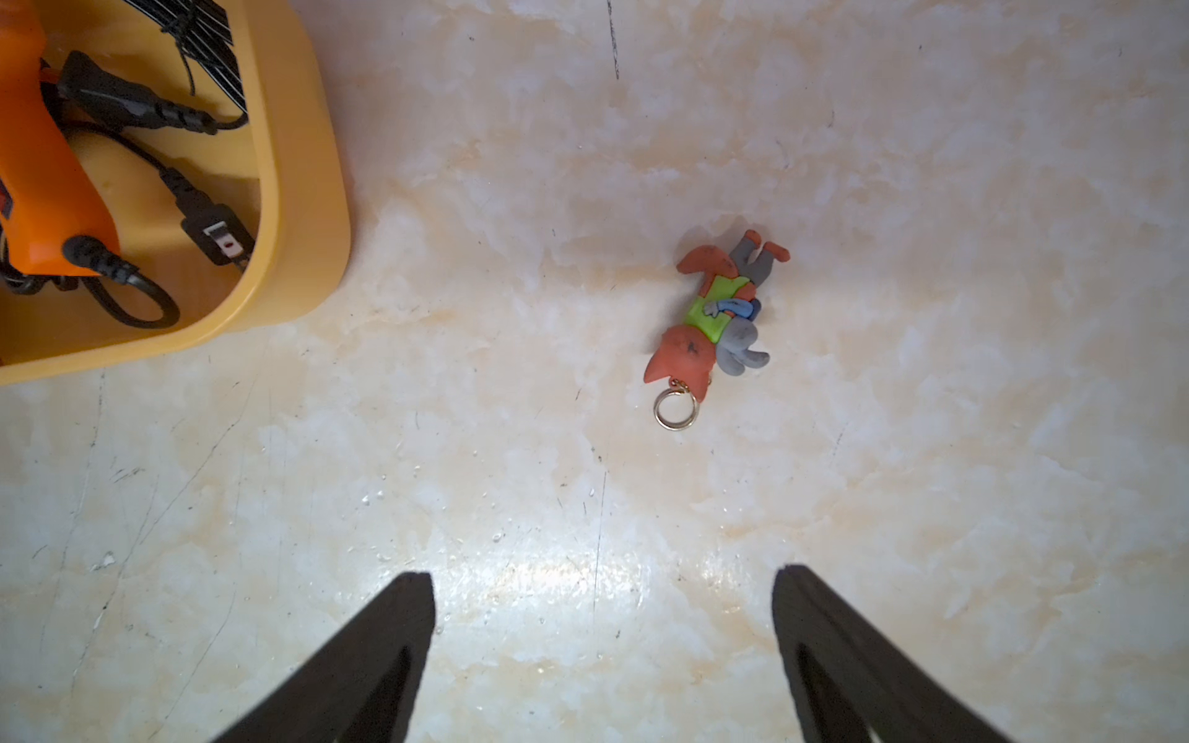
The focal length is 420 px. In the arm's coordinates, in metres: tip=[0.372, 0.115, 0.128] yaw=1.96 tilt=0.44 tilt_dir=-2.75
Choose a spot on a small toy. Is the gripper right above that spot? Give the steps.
Small toy: pixel (716, 334)
Spot straight below the gripper: (599, 466)
Error right in the picture ≈ 0.052 m
Error up in the picture ≈ 0.063 m
Picture right, in the arm's axes = (cos(yaw), sin(yaw)) = (cos(1.96), sin(1.96)) = (-0.379, 0.925)
Picture up, in the arm's axes = (-sin(yaw), cos(yaw)) = (-0.925, -0.379)
Move = error right × picture right + error up × picture up = 0.052 × (-0.379, 0.925) + 0.063 × (-0.925, -0.379) = (-0.078, 0.024) m
Goal = tip + move = (0.372, 0.115) + (-0.078, 0.024) = (0.294, 0.139) m
Length of the move = √((-0.078)² + 0.024²) = 0.082 m
Lined up (within 0.02 m)? 0.082 ≥ 0.02, so no
